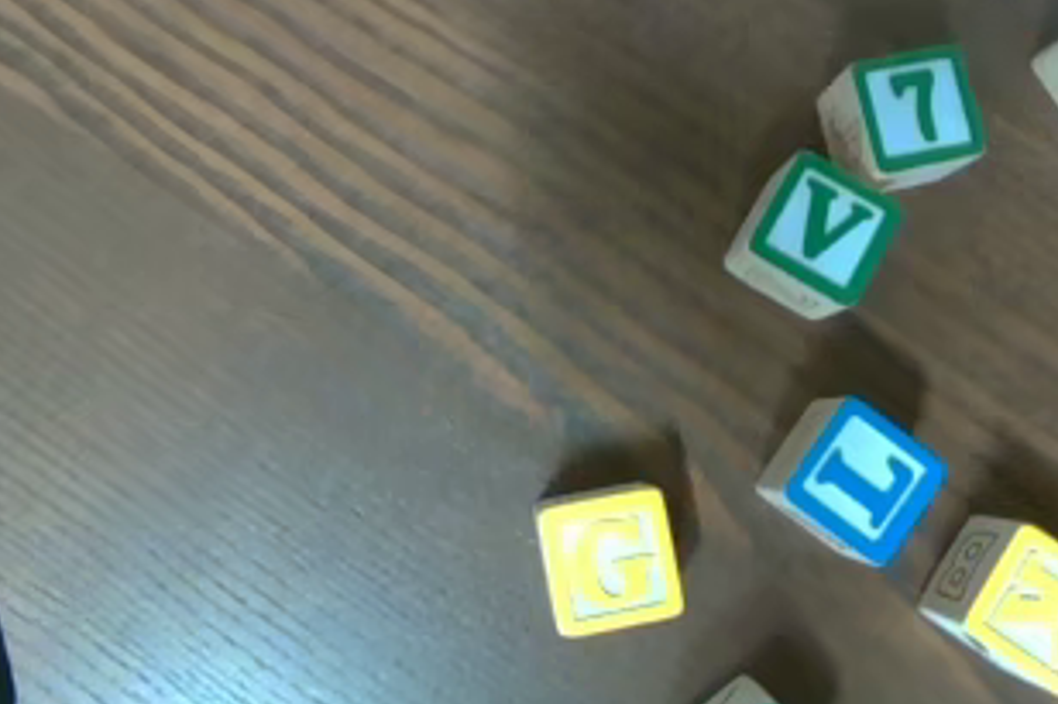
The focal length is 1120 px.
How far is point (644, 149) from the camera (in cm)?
30.8
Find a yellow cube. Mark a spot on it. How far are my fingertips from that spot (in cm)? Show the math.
Where the fingertips would meet: at (526, 661), depth ~ 9.5 cm
Yellow cube: at (602, 527), depth ~ 26.3 cm
Ahead = object depth - fingertip depth = 26.3 - 9.5 = 16.8 cm
Right of the fingertips ~ 1.6 cm
Down from the fingertips ~ 2.8 cm
Distance = sqrt(ahead**2 + right**2 + down**2) = sqrt(16.8**2 + 1.6**2 + 2.8**2) = 17.1 cm
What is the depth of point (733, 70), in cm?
31.2
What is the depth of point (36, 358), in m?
0.293
